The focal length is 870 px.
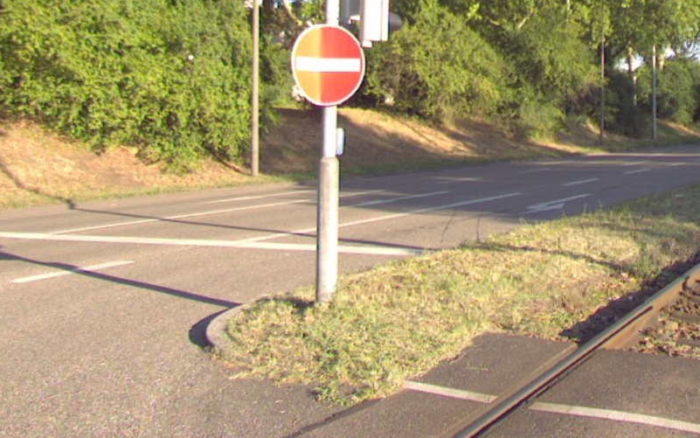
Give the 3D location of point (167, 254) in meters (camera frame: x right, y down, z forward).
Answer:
(-2.24, 0.40, 11.50)

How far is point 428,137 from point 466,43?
15.8 feet

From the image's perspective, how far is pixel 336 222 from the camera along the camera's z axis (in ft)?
49.0

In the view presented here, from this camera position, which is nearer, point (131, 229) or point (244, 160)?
point (131, 229)

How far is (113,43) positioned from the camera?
24443 mm

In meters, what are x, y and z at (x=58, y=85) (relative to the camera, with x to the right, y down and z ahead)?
(-7.70, -3.54, 24.43)

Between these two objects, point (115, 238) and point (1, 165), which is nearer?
point (115, 238)

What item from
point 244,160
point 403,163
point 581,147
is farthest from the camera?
point 581,147

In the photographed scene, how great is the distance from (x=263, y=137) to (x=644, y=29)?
4503 centimetres

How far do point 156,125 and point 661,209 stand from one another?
1542cm

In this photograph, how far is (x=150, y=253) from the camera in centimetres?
1156

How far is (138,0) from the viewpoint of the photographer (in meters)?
25.0

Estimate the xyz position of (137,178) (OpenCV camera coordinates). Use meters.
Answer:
(-5.61, -1.11, 24.57)

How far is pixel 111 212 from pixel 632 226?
10.8m

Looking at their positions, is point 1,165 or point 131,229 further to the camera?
point 1,165

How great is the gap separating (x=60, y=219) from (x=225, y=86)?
395 inches

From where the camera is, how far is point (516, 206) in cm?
1708

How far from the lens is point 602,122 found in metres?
54.8

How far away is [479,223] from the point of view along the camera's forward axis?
14127 mm

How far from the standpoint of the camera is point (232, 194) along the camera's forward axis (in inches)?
899

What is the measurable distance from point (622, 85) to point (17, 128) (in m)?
51.8

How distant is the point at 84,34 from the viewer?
23916 millimetres

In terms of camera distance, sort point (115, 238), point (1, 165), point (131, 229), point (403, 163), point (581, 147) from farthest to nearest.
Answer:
point (581, 147) → point (403, 163) → point (1, 165) → point (131, 229) → point (115, 238)
